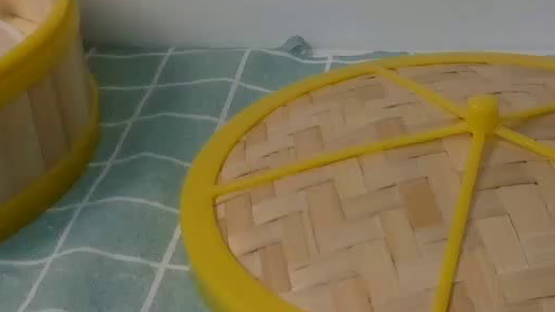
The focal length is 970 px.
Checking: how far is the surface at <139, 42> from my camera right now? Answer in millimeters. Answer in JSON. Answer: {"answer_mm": 609}
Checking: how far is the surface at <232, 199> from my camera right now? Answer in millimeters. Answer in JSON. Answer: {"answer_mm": 420}
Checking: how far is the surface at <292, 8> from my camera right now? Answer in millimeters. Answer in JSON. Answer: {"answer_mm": 582}
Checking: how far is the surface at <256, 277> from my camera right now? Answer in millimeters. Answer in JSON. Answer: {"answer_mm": 374}
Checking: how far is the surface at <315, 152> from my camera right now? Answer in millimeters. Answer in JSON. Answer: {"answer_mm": 432}
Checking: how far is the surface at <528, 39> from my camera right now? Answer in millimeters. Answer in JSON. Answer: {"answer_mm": 570}
